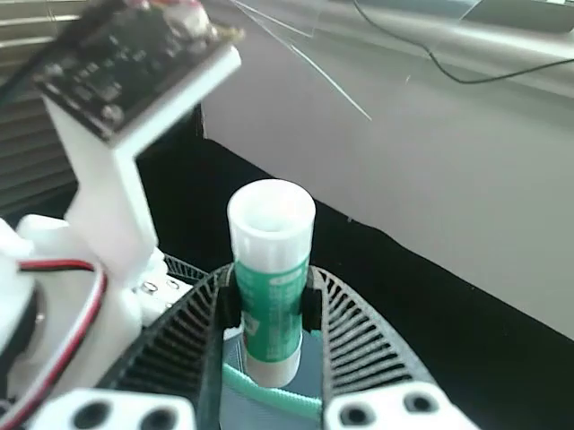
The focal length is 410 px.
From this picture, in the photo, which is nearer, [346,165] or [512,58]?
[512,58]

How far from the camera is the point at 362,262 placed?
534 millimetres

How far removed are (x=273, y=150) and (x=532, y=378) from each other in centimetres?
43.3

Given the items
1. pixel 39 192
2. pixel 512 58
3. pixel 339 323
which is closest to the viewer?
pixel 339 323

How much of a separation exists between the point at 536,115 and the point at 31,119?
2.086ft

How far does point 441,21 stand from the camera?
1.114ft

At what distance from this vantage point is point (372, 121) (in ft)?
1.515

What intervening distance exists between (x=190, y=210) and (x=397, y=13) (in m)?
0.404

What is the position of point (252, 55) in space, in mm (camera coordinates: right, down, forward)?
(-45, -209, 561)

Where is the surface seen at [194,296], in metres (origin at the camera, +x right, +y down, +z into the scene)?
(-0.026, 0.025, 0.115)

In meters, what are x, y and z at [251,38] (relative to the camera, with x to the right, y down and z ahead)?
(-0.045, -0.225, 0.544)

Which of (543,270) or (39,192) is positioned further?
(39,192)

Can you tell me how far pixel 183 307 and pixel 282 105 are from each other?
1.593ft

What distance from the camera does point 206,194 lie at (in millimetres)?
662

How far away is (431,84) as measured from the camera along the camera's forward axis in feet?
1.263

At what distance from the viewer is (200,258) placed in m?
0.542

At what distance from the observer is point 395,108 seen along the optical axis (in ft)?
1.408

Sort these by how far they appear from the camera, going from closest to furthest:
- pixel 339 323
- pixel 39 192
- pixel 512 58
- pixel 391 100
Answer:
pixel 339 323
pixel 512 58
pixel 391 100
pixel 39 192

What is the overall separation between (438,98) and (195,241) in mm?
360

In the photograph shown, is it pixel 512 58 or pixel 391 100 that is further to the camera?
pixel 391 100

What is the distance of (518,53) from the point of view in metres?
0.297

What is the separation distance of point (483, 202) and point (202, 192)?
423 millimetres

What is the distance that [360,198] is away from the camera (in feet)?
1.797
